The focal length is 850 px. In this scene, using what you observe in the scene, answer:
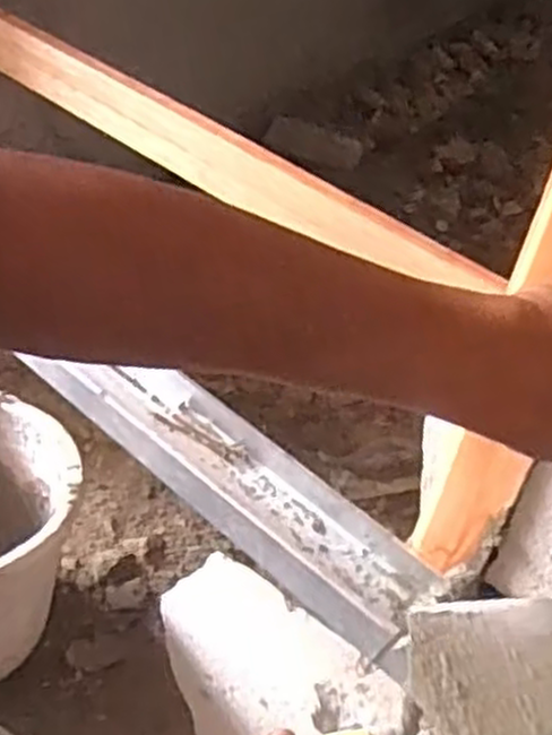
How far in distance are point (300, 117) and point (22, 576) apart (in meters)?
1.161

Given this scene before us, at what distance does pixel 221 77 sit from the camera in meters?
1.598

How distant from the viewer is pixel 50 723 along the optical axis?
82.5 cm

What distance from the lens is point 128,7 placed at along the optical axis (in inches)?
56.06

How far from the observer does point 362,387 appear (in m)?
0.341

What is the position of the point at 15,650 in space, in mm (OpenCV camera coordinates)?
(-238, 250, 805)

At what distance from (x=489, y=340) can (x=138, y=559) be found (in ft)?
2.216

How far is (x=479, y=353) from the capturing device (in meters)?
0.338

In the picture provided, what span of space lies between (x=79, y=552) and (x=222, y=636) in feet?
0.903

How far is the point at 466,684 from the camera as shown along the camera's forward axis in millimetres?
437

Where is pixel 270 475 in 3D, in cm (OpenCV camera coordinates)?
(-0.5, 7.8, 66.7)

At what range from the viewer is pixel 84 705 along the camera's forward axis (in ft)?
2.744

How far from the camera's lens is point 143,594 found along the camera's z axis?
91.1cm

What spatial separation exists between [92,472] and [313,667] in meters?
0.425

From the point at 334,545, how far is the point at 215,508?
0.090 meters

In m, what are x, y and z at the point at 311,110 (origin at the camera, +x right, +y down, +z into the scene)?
(0.072, -0.531, 1.676)

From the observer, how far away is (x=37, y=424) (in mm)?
851
